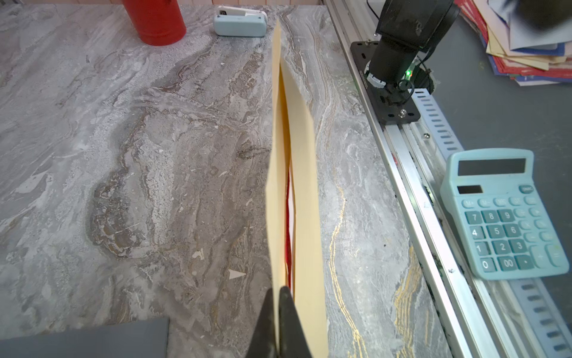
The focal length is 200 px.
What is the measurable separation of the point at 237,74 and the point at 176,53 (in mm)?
128

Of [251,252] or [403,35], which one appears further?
[403,35]

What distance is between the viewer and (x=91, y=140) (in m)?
0.290

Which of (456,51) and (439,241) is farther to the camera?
(456,51)

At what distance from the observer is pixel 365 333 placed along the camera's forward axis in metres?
0.209

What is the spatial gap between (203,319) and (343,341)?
146 mm

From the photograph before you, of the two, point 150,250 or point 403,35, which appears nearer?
point 150,250

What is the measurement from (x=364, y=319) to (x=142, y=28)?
21.44 inches

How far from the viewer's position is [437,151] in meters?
0.312

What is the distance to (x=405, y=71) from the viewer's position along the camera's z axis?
324mm

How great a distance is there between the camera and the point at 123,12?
42.5 centimetres

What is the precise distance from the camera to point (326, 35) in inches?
16.77

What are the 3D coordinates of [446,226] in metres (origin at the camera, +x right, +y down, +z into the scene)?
(0.215, 0.054, 0.261)

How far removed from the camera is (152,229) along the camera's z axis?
0.243m

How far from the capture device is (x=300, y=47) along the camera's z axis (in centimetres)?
40.5

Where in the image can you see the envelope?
[305,186]

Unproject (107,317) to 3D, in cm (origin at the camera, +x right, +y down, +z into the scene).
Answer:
(-17.7, 12.8, 20.4)

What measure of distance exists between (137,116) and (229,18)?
0.245m
